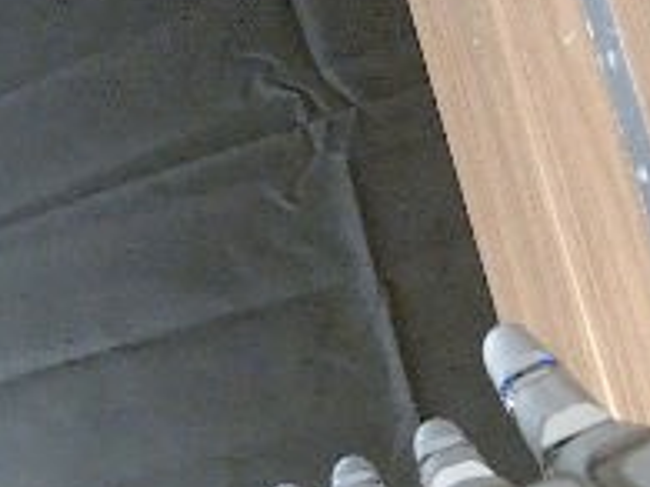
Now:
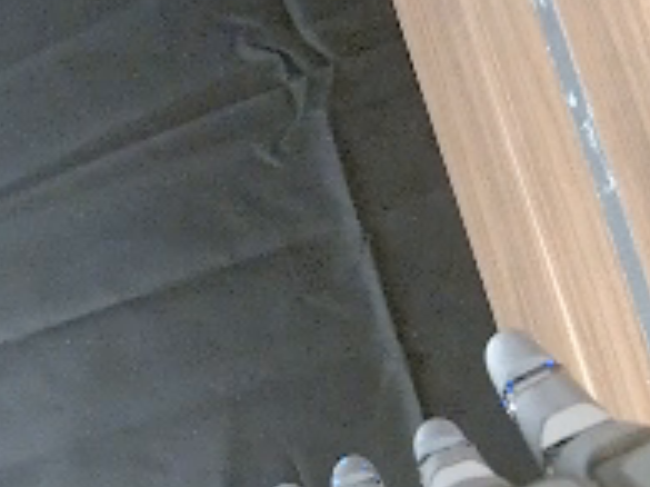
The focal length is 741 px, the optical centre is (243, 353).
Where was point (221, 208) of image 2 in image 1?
[230, 252]
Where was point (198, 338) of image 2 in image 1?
[199, 390]
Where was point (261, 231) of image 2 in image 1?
[272, 279]
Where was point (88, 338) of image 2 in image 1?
[81, 383]
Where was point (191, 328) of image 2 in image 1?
[193, 379]
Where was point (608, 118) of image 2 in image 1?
out of view
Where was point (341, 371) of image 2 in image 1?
[352, 434]
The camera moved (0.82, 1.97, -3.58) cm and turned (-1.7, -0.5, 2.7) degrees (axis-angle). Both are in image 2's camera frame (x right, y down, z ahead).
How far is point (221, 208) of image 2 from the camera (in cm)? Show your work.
Same point in image 1: (230, 252)
Lens distortion: small, but non-square pixels can throw off triangulation
Depth by eye ~ 55.1 cm
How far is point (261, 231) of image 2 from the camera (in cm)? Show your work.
Same point in image 1: (272, 279)
Lens distortion: small, but non-square pixels can throw off triangulation
Depth by eye ~ 54.6 cm
